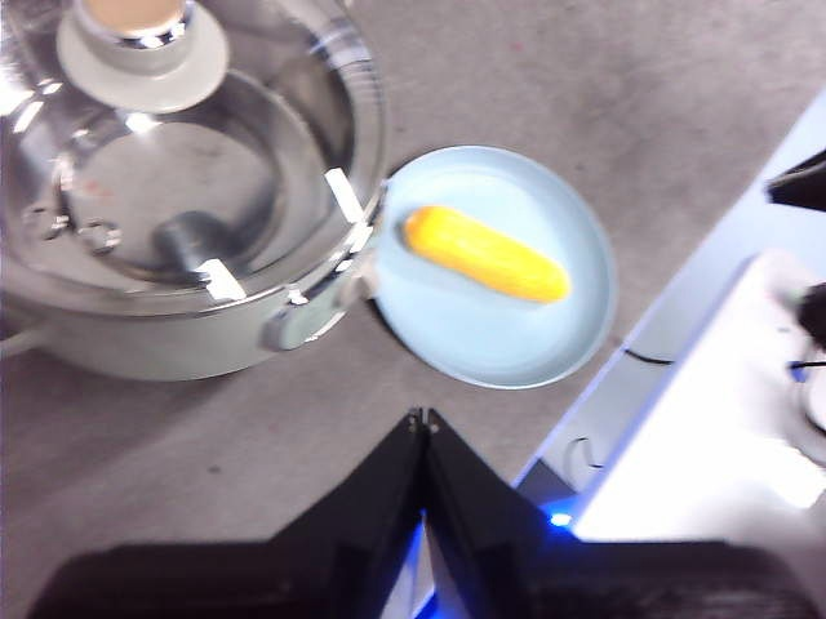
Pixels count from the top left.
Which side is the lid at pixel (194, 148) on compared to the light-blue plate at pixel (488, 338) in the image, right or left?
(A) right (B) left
B
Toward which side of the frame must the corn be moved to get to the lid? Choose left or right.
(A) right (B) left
B
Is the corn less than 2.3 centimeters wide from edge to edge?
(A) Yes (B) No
B
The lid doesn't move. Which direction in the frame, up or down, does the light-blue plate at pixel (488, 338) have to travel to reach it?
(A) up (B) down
A
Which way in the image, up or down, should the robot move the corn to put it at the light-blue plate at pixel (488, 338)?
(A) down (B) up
A
